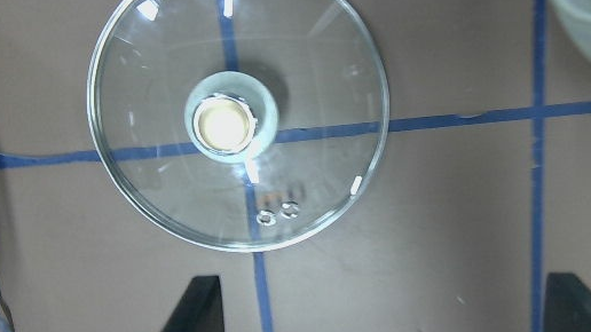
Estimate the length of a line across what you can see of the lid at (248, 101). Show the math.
Physical size: about 23.8 cm
Opposite edges: (88, 101), (387, 101)
Size in pixels = 387 - 88 = 299 px
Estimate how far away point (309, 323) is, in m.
0.48
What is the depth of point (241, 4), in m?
0.41
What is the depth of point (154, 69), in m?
0.42
